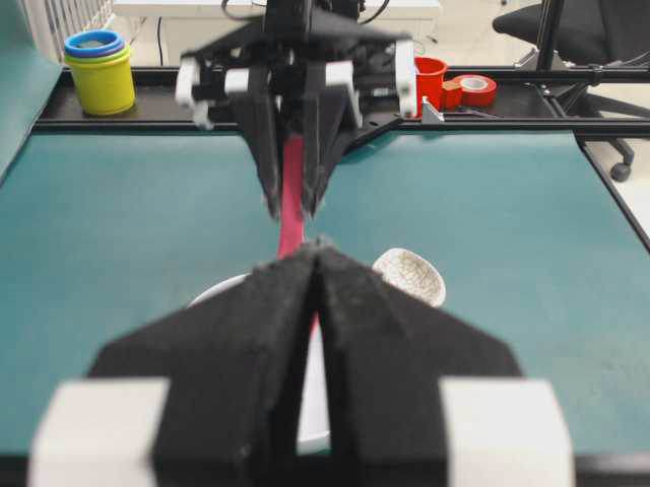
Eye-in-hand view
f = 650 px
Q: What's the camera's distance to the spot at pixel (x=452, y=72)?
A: Around 37.4 inches.
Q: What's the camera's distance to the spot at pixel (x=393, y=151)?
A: Around 30.2 inches.
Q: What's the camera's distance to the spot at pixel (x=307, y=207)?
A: Around 12.8 inches.
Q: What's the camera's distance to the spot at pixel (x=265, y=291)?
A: Around 3.4 inches.
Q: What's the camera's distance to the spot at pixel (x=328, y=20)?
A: Around 14.1 inches.
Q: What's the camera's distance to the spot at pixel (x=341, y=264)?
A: Around 4.0 inches.
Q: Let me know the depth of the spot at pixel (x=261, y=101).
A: Around 13.0 inches.
